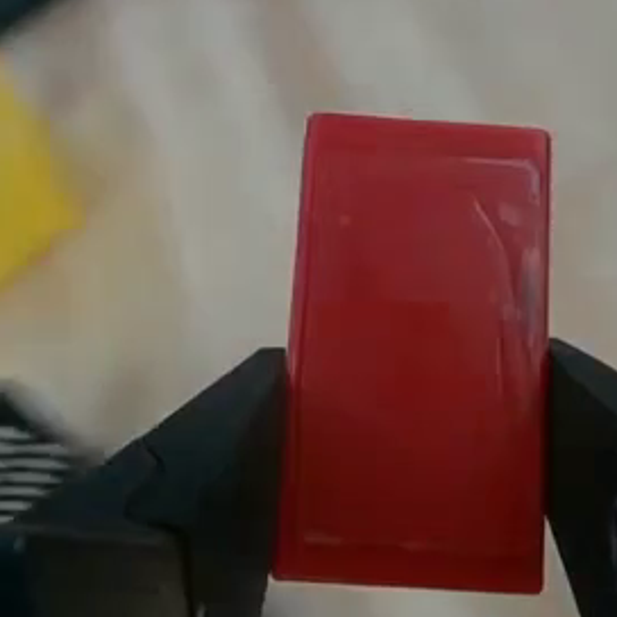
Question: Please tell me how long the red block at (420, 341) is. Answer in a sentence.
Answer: The overall length of the red block at (420, 341) works out to 6.1 cm.

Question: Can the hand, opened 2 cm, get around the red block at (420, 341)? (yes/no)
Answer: no

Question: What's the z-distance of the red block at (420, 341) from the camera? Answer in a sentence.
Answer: Relative to the camera, the red block at (420, 341) sits at a depth of 9.7 cm.

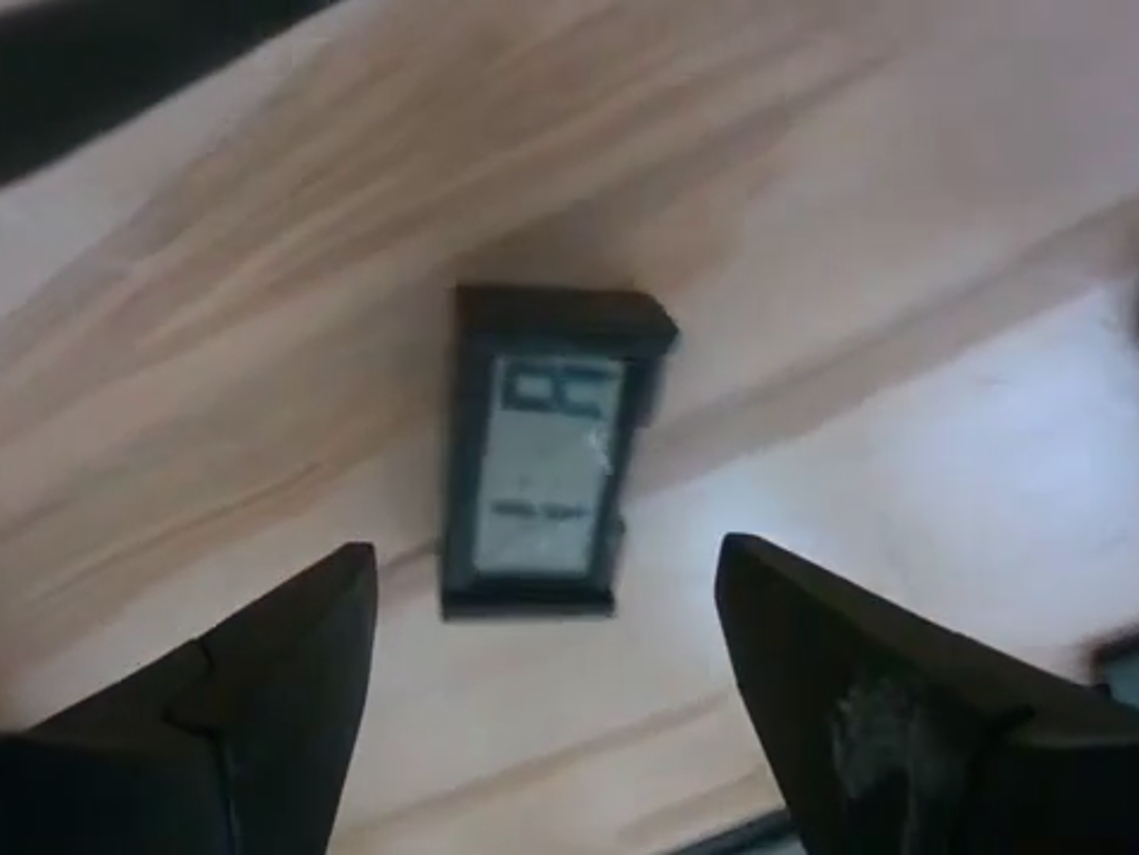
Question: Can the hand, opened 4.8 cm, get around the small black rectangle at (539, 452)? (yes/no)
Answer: yes

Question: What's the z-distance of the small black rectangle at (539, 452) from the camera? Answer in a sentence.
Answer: Relative to the camera, the small black rectangle at (539, 452) sits at a depth of 13.2 cm.

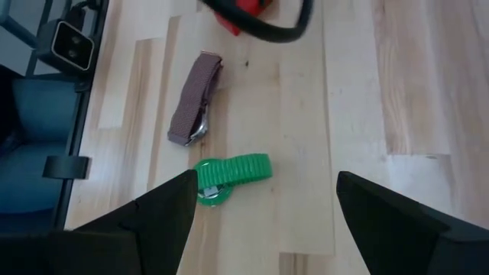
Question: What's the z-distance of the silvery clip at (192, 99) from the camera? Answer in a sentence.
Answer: Relative to the camera, the silvery clip at (192, 99) sits at a depth of 23.5 cm.

